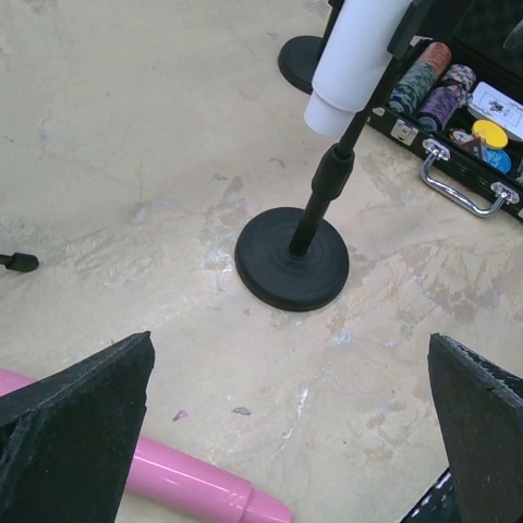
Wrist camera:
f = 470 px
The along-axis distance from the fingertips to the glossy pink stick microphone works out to 1.8 cm.
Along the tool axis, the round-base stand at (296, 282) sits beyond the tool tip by 19.2 cm.
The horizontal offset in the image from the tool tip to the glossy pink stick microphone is 8.6 cm to the left.
